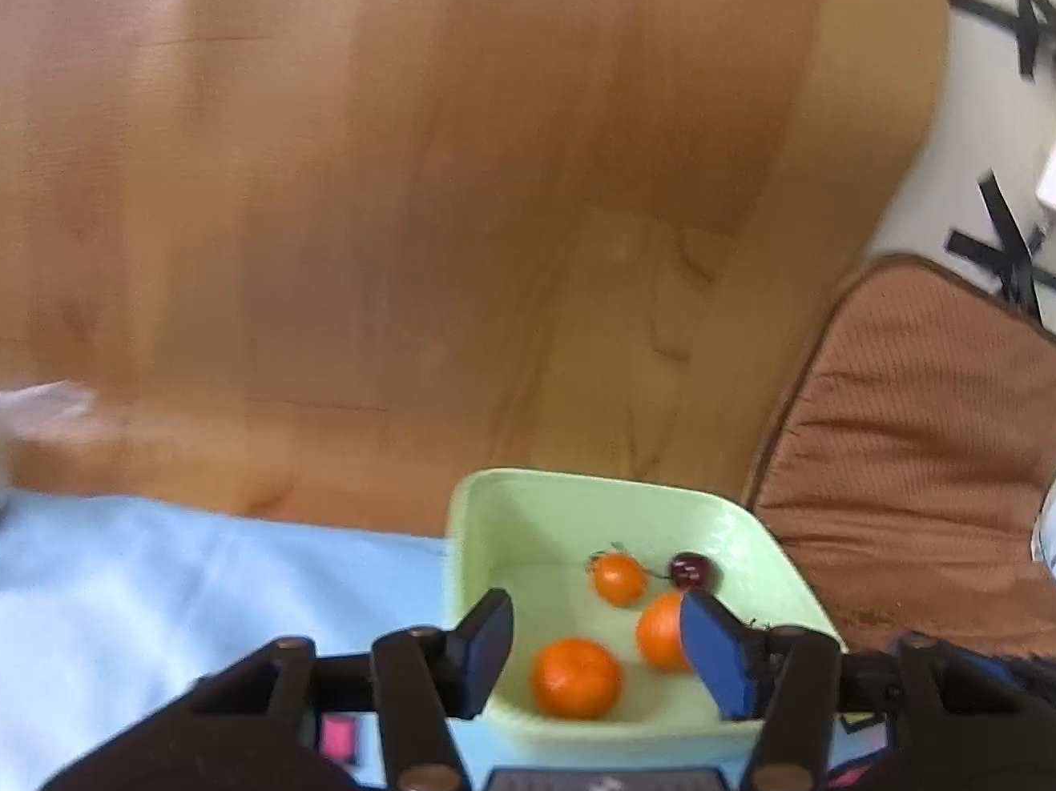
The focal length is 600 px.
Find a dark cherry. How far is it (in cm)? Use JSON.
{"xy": [691, 571], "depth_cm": 33.1}
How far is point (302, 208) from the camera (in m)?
0.252
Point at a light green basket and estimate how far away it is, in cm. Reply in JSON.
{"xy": [463, 523], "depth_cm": 26.9}
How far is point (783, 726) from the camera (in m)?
0.072
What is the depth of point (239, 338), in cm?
28.6
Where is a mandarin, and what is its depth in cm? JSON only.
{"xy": [577, 675], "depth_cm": 22.9}
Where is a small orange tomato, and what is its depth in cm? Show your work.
Position in the image: (619, 579)
Endpoints: (606, 553), (631, 603)
Apparent span = √((631 − 606)² + (603 − 553)²) = 56 px
Physical span ≈ 3.0 cm
Distance from the camera = focal length × physical span ÷ apparent span = 600 × 3.0 ÷ 56 = 32.1 cm
